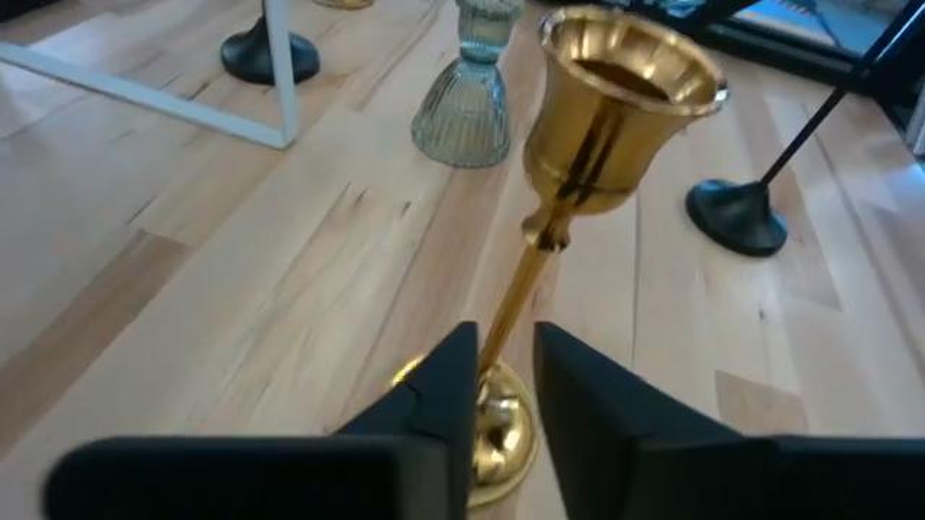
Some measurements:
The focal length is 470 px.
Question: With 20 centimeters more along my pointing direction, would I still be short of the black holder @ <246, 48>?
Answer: yes

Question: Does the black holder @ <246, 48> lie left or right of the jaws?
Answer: Left for the black holder @ <246, 48>.

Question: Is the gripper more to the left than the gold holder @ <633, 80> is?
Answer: yes

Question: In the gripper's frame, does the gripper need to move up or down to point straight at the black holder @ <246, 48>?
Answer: Shift up.

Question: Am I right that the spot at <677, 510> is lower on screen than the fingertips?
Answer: Yes.

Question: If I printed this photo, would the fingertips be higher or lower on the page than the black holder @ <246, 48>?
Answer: The fingertips are lower in the photo.

